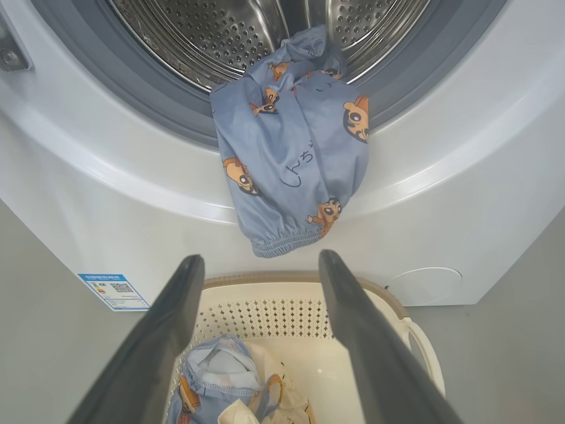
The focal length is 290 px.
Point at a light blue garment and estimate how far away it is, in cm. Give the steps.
Position in the image: (289, 113)
Endpoints: (223, 161), (367, 122)
Size in the image = √((367 - 223)² + (161 - 122)²) = 149 px
True size ≈ 11.5 cm
Distance = focal length × true size / size in the image = 290 × 11.5 / 149 = 22.4 cm
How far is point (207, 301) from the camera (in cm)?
36.9
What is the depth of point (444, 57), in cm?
19.9
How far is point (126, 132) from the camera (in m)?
0.254
